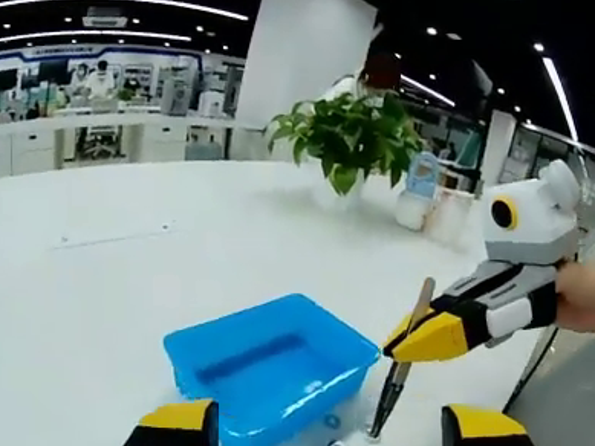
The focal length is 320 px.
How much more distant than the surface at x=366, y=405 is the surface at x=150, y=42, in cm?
472.3 centimetres
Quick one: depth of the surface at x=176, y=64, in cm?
546.0 centimetres
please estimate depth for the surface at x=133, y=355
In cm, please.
28.2 centimetres
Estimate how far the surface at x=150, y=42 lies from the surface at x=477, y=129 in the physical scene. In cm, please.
587.2 centimetres
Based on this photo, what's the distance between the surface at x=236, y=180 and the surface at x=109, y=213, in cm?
44.1 centimetres
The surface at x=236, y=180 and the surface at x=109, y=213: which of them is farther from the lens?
the surface at x=236, y=180
